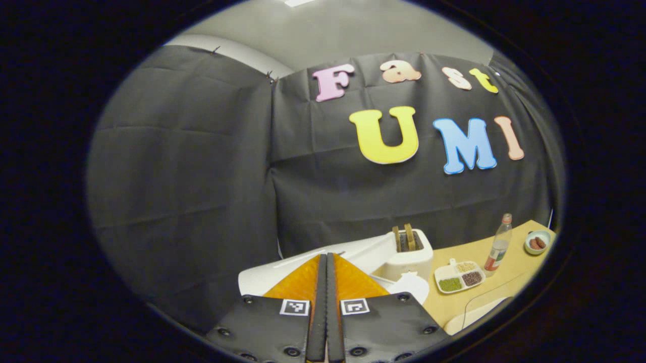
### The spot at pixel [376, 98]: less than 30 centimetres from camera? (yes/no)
no

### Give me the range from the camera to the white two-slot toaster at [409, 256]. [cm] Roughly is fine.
33 centimetres

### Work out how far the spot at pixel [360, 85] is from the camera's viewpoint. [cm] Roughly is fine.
78 centimetres

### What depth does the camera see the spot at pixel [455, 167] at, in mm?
587 millimetres

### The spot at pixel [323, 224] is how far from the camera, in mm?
840 millimetres

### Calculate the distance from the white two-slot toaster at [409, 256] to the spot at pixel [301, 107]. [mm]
1054 millimetres

